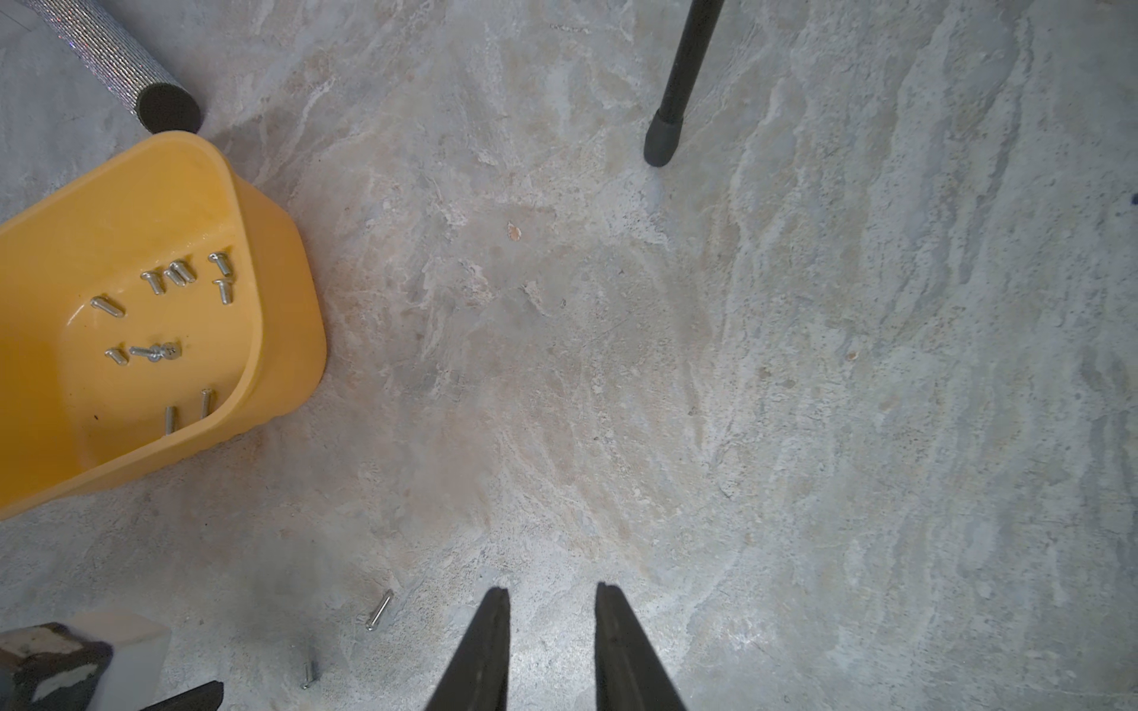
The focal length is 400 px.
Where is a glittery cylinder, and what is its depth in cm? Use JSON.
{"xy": [160, 102], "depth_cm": 28.8}
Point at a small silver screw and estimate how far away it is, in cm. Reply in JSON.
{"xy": [219, 258], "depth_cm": 29.0}
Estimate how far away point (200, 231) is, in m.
0.292
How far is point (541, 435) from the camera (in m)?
0.244
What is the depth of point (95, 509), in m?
0.308
